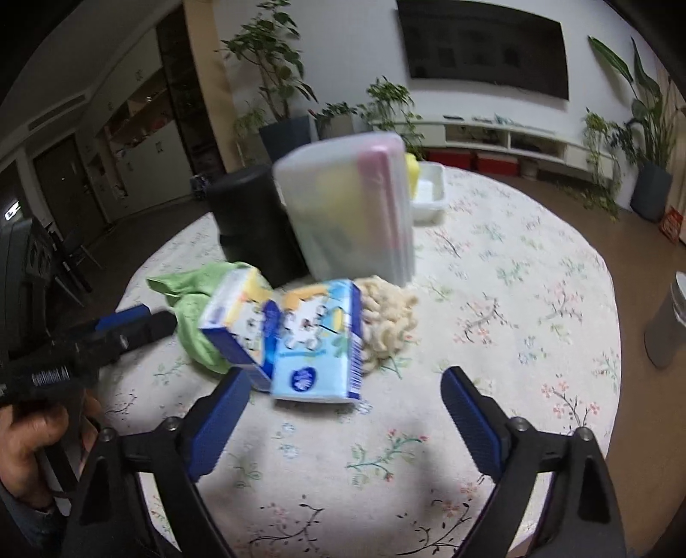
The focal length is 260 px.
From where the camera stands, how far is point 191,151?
2054 mm

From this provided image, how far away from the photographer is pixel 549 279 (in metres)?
0.204

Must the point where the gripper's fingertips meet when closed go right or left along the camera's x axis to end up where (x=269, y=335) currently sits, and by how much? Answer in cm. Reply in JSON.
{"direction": "left", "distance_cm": 4.8}

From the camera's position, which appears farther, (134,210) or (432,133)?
(134,210)

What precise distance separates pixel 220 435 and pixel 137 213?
4320 mm

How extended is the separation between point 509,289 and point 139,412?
353 millimetres

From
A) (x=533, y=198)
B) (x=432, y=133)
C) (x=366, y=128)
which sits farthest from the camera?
(x=366, y=128)

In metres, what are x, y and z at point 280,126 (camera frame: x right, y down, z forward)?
(-0.473, -1.288, 1.628)

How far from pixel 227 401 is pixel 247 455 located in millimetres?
84

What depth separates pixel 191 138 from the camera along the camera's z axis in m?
1.948

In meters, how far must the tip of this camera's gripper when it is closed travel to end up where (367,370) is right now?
0.046

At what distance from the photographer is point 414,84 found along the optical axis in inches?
57.47

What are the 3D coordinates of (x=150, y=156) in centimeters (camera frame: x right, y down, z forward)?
(-229.5, -167.9, 214.9)

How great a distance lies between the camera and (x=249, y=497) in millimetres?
118

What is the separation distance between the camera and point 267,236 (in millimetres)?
230

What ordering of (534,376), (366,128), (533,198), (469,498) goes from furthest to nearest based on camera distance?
1. (366,128)
2. (533,198)
3. (534,376)
4. (469,498)

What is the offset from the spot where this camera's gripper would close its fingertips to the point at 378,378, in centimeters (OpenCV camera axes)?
(2.2, 1.7, 4.2)

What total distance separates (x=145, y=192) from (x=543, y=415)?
394.7cm

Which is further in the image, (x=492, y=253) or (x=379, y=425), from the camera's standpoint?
(x=492, y=253)

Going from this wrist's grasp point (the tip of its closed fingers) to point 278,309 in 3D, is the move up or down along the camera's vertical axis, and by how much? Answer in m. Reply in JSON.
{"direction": "up", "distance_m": 0.029}

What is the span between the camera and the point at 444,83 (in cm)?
138.5

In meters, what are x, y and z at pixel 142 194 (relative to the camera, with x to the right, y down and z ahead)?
(-2.703, -1.397, 2.574)

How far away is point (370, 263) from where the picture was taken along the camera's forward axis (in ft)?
0.703

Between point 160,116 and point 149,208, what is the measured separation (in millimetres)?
1322

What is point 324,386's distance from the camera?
0.458ft

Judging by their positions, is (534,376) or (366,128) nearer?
(534,376)

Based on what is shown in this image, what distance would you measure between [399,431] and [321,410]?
0.168 ft
